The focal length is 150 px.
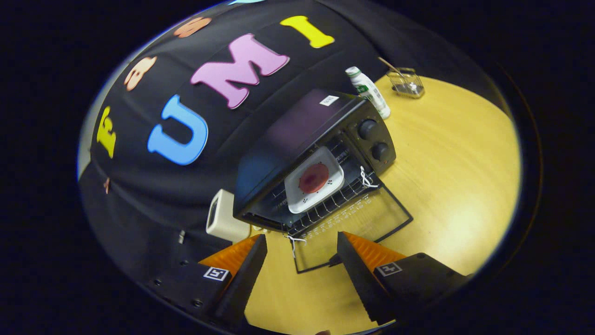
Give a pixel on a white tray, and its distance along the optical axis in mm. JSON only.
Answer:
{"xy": [315, 180], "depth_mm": 350}

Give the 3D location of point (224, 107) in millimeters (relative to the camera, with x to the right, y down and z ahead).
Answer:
(-331, -326, 538)

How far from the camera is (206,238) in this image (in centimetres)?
71.0

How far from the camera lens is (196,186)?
68.8cm

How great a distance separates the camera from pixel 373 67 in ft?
1.84

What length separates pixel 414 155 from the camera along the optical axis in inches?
11.07

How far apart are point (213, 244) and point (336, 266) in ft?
2.69

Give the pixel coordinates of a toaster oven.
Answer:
(316, 153)

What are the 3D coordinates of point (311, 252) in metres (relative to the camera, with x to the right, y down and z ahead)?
(0.024, 0.231, 0.339)

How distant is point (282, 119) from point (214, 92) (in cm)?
40.9

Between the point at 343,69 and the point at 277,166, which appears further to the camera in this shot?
the point at 343,69

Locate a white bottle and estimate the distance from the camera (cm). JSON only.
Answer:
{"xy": [369, 90], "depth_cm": 31.0}

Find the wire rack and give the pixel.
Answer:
[325, 204]

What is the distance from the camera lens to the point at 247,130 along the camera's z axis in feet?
2.07

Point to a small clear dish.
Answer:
(406,82)

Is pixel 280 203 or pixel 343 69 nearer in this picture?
pixel 280 203

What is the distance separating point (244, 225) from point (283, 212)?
0.26 meters

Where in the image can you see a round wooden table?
(455,158)

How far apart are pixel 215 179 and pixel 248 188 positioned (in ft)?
1.83

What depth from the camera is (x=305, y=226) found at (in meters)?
0.33

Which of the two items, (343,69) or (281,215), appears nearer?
(281,215)

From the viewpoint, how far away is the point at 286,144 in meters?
0.28

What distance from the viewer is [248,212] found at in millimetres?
305
